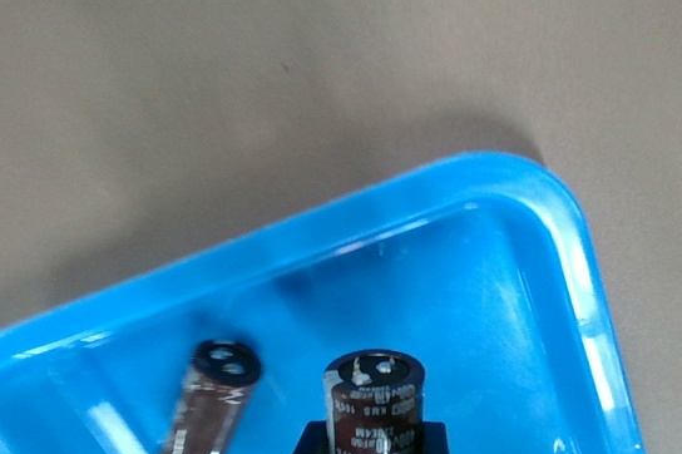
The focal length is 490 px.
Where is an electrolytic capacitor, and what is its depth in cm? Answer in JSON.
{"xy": [374, 429], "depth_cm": 13.7}
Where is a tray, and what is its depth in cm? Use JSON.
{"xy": [540, 291], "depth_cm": 18.4}
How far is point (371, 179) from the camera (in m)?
0.185
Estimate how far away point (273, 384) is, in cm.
22.0
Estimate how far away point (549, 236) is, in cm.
15.7
